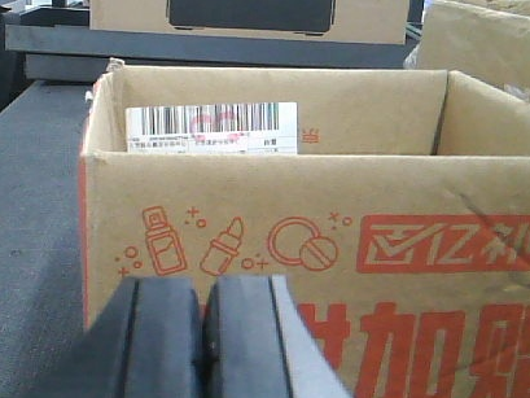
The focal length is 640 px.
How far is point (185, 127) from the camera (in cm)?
34.2
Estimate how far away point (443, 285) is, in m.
0.23
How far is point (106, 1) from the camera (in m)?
0.95
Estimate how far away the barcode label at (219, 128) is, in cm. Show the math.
Actual size ≈ 9.3 cm
Opposite edges: (127, 128), (296, 128)
Apparent size = 296 - 127 = 169 px
Depth = focal length · actual size / apparent size = 640 · 9.3 / 169 = 35.2 cm
